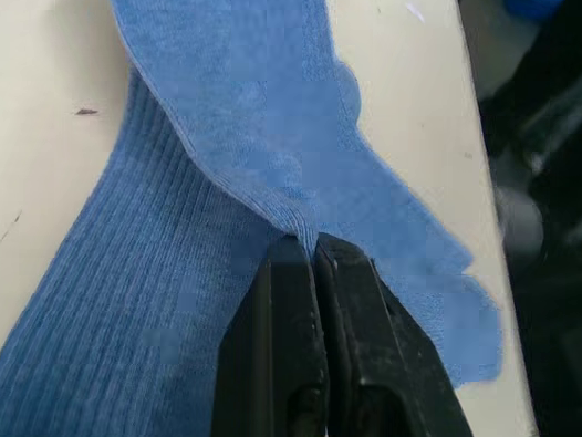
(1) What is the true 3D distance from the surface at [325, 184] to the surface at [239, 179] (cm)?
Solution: 4.2 centimetres
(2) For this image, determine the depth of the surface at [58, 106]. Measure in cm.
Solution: 15.1 centimetres
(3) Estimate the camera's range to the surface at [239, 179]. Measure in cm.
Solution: 11.3 centimetres
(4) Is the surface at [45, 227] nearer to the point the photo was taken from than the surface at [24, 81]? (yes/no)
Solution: yes
